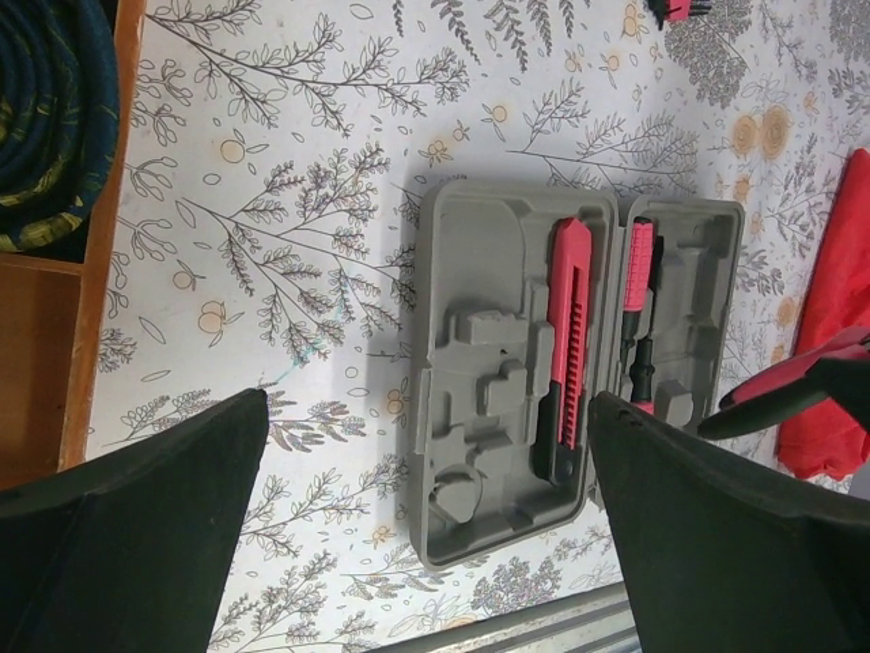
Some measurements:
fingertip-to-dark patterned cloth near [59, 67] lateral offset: 9.7 centimetres left
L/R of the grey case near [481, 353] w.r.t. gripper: Right
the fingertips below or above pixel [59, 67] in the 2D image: Below
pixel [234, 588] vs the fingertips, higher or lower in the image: Lower
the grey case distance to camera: 28.2 centimetres
